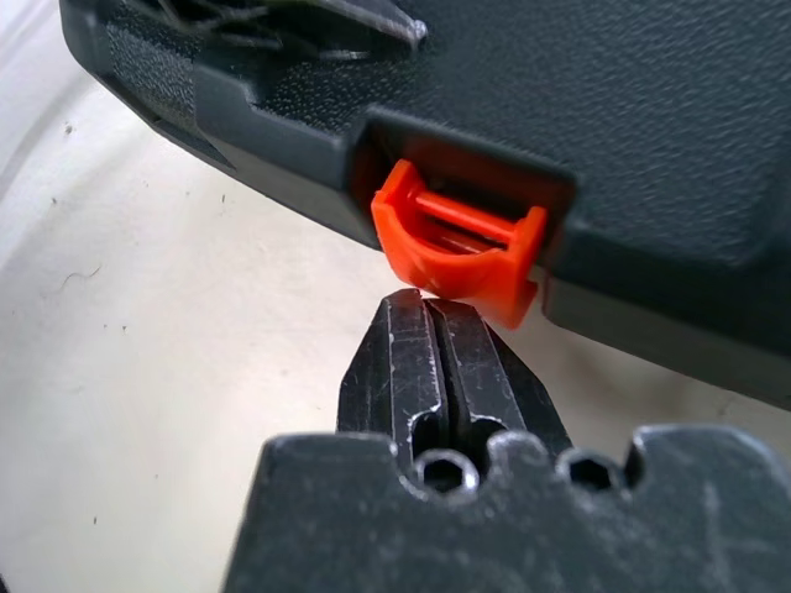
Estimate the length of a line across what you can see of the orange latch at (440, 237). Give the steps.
Actual size ≈ 2.6 cm
Endpoints: (373, 214), (529, 268)
Size in pixels = √((529 - 373)² + (268 - 214)²) = 165 px
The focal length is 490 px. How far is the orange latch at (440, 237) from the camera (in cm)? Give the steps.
Depth = focal length × actual size / size in pixels = 490 × 2.6 / 165 = 7.7 cm
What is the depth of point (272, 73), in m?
0.08
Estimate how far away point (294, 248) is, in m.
0.14
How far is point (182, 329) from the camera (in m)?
0.15
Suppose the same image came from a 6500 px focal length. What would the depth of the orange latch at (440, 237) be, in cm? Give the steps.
Depth = focal length × actual size / size in pixels = 6500 × 2.6 / 165 = 102.4 cm
